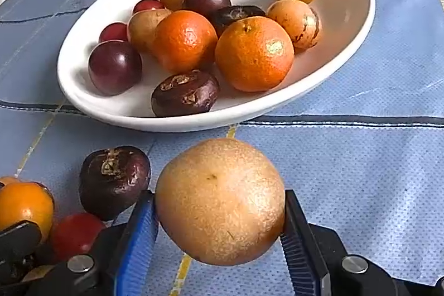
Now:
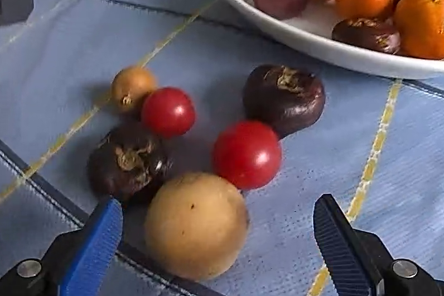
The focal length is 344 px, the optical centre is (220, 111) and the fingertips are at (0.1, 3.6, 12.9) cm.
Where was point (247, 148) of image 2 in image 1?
[70, 242]
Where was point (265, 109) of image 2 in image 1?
[92, 198]
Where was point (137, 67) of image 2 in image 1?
[12, 175]
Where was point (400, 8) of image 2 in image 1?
[218, 48]
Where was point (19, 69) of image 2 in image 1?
out of view
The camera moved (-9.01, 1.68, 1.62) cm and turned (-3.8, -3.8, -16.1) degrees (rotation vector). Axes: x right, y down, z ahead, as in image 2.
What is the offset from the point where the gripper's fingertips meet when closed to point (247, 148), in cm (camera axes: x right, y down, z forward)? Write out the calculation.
Same point in image 1: (70, 242)
Lens distortion: too large to triangulate
Depth by eye ≈ 14.4 cm
Right of the camera = (x - centre x) · depth / focal length = (247 - 220) · 14.4 / 344 = 1.1 cm
Down from the camera = (y - centre y) · depth / focal length = (148 - 111) · 14.4 / 344 = 1.5 cm
Offset = (right, down, depth) - fingertips = (1.1, 1.5, 14.4) - (0.1, 3.6, 12.9) = (1.0, -2.1, 1.5) cm
Between the fingers? no
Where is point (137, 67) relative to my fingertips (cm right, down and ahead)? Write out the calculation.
Same point in image 1: (12, 175)
Lens distortion: too large to triangulate
Depth by eye ≈ 19.0 cm
Right of the camera = (x - centre x) · depth / focal length = (137 - 220) · 19.0 / 344 = -4.6 cm
Down from the camera = (y - centre y) · depth / focal length = (67 - 111) · 19.0 / 344 = -2.4 cm
Offset = (right, down, depth) - fingertips = (-4.6, -2.4, 19.0) - (0.1, 3.6, 12.9) = (-4.7, -6.0, 6.1) cm
Between the fingers? no
